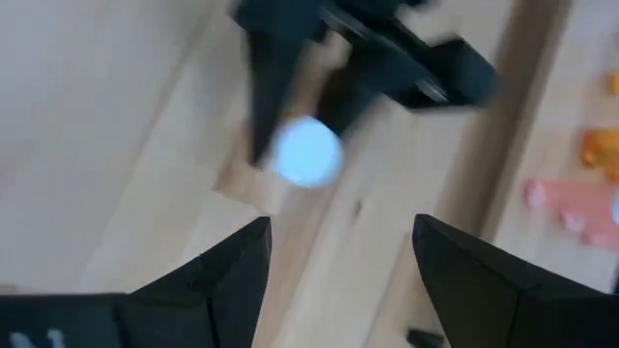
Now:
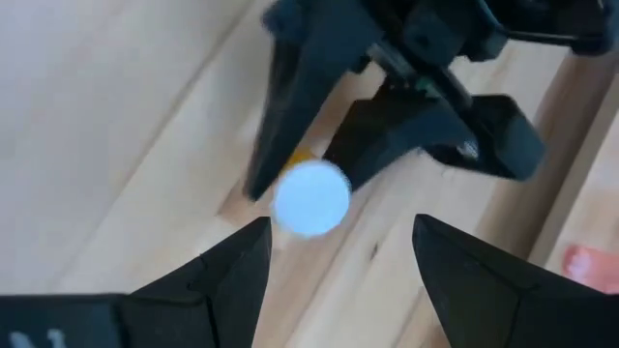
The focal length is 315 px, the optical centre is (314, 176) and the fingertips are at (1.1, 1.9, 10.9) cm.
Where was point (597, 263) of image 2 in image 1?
[553, 193]
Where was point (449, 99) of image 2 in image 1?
[404, 47]
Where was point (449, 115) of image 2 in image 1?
[407, 61]
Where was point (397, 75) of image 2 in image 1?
[355, 36]
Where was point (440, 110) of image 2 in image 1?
[399, 58]
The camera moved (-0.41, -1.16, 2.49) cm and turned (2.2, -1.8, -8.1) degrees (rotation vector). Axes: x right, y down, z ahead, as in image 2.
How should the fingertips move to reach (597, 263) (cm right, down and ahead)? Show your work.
In image 1: (553, 193)
Lens distortion: small
Without the rotation = (553, 193) rotated by (-2.2, 1.8, 8.1) degrees = (564, 241)
Parallax in x = 564 - 597 = -33 px
Pixels from centre = 564 - 314 = 250 px
Depth = (focal length * move right - pixels from centre * move ahead) / parallax = (315 * (-0.41) - 250 * 2.49) / (-33) = (-129.15 - 622.5) / (-33) = -751.65 / (-33) = 22.8 cm
Right of the camera ~ 20.7 cm
Down from the camera ~ 6.4 cm
From the fingertips = (right, down, depth) - fingertips = (20.7, 6.4, 22.8) - (1.1, 1.9, 10.9) = (19.6, 4.5, 11.9) cm
Between the fingers? no
